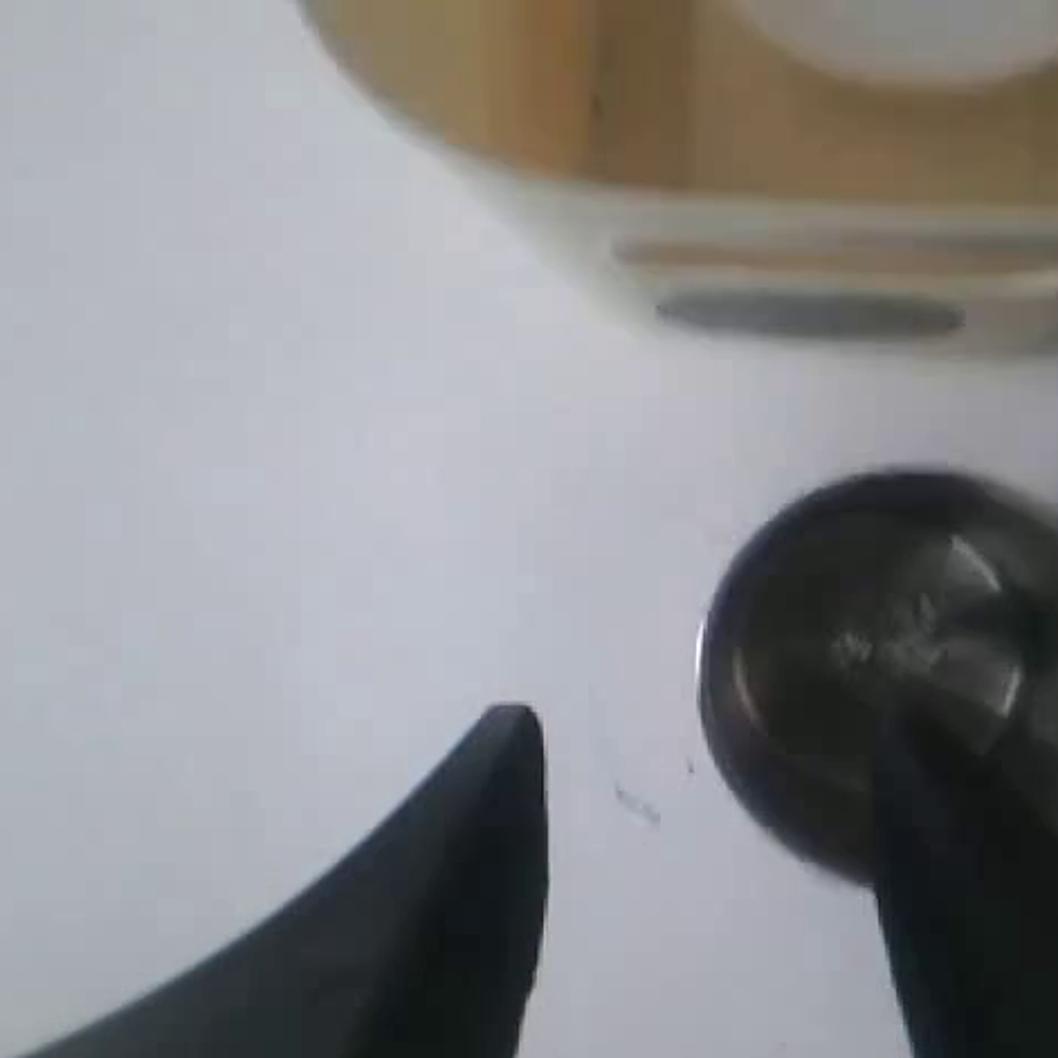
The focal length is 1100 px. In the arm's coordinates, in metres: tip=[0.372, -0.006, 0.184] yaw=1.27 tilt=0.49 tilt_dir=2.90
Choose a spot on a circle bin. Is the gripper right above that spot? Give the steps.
Circle bin: pixel (578, 102)
Spot straight below the gripper: (718, 694)
Gap right in the picture ≈ -0.039 m
Gap up in the picture ≈ 0.168 m
Picture right, in the arm's axes = (cos(yaw), sin(yaw)) = (cos(1.27), sin(1.27)) = (0.296, 0.955)
Picture up, in the arm's axes = (-sin(yaw), cos(yaw)) = (-0.955, 0.296)
Move = gap right × picture right + gap up × picture up = -0.039 × (0.296, 0.955) + 0.168 × (-0.955, 0.296) = (-0.172, 0.012) m
Target = tip + move = (0.372, -0.006) + (-0.172, 0.012) = (0.200, 0.006) m
Distance to move = √((-0.172)² + 0.012²) = 0.172 m
Lined up (within 0.02 m)? 0.172 ≥ 0.02, so no
